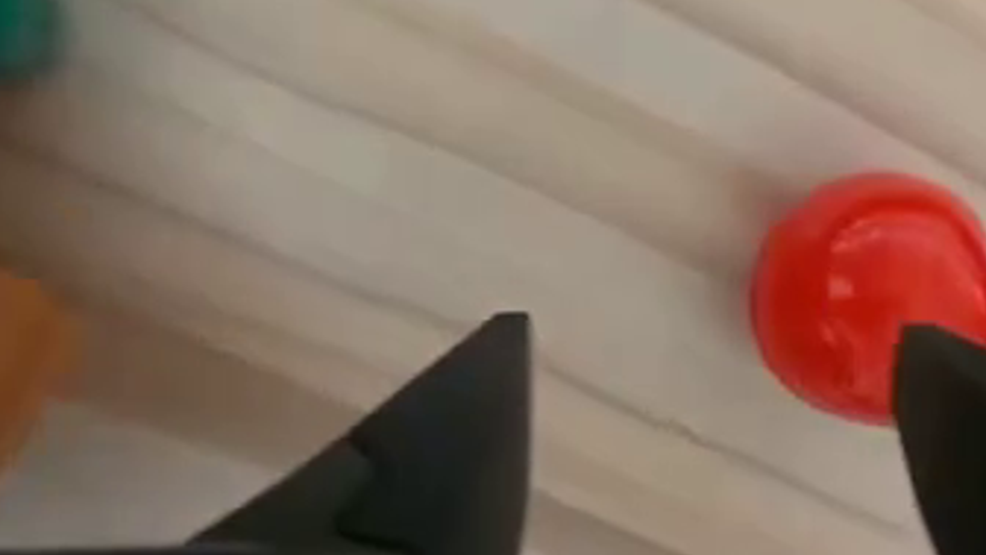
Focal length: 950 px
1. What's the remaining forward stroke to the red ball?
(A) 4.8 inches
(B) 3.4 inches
B
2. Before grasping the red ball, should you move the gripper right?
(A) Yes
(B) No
A
